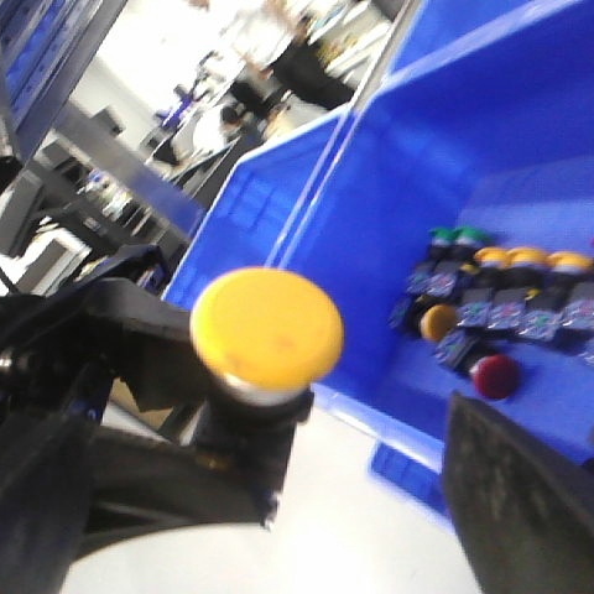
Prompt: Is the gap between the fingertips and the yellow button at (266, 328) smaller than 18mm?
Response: No

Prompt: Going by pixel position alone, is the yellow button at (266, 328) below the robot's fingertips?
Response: No

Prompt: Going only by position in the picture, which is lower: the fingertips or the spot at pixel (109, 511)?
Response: The spot at pixel (109, 511)

